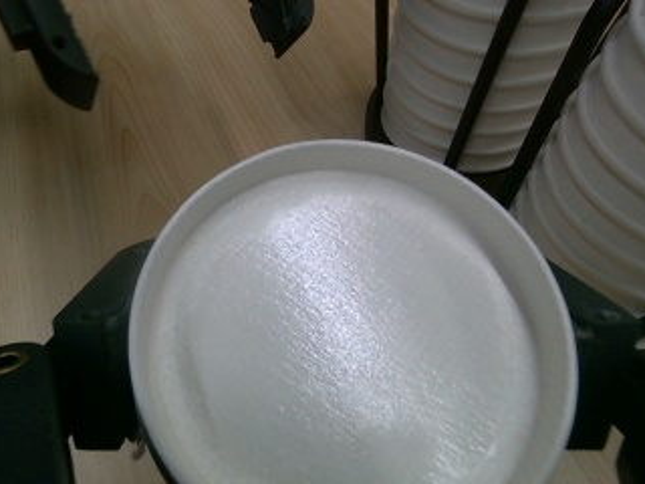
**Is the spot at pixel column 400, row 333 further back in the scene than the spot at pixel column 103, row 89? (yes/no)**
No.

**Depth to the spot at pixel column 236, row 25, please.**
That's 325 mm.

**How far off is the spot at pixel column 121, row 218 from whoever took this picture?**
Close to 241 mm.

